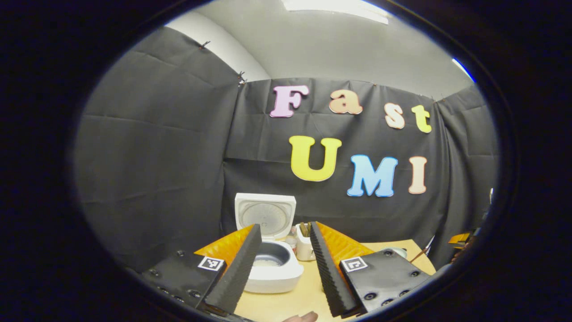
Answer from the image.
The picture puts the surface at <231, 247> at a depth of 8.9 centimetres.
The picture puts the surface at <168, 163> at a depth of 59.9 centimetres.
The picture puts the surface at <270, 99> at a depth of 108.1 centimetres.
The picture puts the surface at <352, 71> at a depth of 210.9 centimetres.
